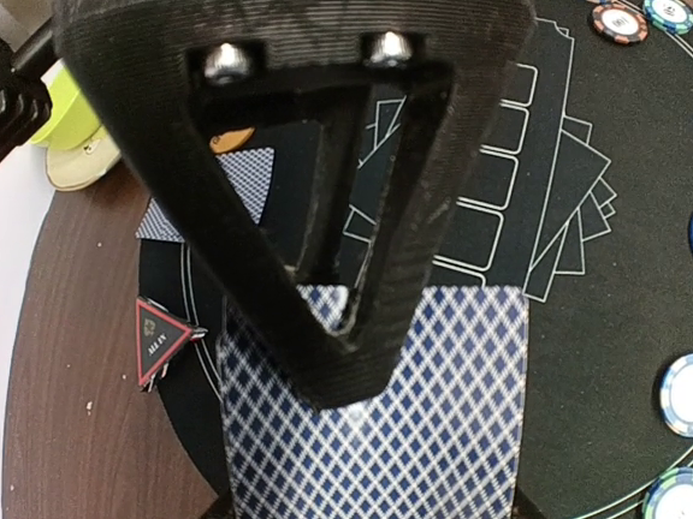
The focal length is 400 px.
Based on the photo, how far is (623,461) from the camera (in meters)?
0.15

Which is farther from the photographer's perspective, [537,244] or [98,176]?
[98,176]

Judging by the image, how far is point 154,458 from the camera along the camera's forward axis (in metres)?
0.24

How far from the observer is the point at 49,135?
0.987ft

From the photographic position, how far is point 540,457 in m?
0.16

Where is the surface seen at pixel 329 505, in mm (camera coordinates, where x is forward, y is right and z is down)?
(68, -4, 47)

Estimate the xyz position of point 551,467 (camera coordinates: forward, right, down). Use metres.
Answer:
(0.160, 0.098, 0.100)

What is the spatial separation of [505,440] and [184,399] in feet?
0.75

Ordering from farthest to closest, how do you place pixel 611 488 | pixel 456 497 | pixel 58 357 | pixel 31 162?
pixel 31 162 → pixel 58 357 → pixel 611 488 → pixel 456 497

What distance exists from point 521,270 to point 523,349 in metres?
0.14

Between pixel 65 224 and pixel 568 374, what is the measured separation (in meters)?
0.44

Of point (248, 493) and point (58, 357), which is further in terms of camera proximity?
point (58, 357)

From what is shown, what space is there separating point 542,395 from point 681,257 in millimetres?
107

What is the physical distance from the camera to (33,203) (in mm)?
359

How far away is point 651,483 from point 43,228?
0.56 meters

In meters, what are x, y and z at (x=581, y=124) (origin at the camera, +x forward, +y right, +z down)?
(0.200, 0.135, -0.081)

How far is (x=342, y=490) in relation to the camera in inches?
2.68

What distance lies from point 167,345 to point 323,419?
0.21 m

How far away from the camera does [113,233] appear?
311 mm

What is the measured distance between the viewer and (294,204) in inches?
9.76

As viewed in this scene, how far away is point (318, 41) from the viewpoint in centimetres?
4.5

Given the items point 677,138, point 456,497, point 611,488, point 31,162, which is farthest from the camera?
point 31,162
